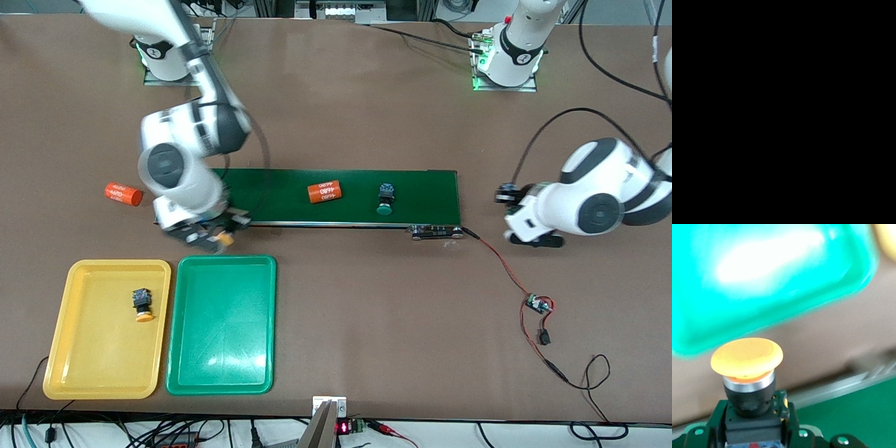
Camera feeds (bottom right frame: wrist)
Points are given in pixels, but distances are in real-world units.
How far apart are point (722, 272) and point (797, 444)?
21.3 centimetres

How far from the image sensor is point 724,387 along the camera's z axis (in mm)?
128

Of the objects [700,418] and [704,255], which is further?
[700,418]

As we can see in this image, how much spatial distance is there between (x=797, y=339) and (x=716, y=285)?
4.60 inches

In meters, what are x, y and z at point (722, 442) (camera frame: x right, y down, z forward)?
(-0.036, 0.063, 0.134)

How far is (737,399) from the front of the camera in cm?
12.5

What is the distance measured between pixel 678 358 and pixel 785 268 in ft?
0.569

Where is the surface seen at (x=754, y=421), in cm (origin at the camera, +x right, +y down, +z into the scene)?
(-1.6, 4.8, 12.8)

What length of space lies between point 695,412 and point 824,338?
0.195 m

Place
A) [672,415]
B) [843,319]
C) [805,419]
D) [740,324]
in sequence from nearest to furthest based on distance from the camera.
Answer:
[805,419]
[740,324]
[843,319]
[672,415]

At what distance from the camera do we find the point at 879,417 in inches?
8.66

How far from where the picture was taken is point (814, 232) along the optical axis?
255 millimetres

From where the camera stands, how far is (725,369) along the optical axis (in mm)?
119

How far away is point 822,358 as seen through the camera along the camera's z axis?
288 mm

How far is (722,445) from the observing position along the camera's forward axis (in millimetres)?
135

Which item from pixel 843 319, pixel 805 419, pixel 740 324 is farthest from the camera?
pixel 843 319

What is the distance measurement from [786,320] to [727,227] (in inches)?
4.91

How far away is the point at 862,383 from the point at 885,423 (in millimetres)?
40

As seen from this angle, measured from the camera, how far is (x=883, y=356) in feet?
0.943

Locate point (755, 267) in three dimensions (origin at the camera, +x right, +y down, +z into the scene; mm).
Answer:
(-33, -79, 262)

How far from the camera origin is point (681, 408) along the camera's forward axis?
299 millimetres

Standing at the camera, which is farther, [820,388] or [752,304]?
[752,304]

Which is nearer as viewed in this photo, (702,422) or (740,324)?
(740,324)
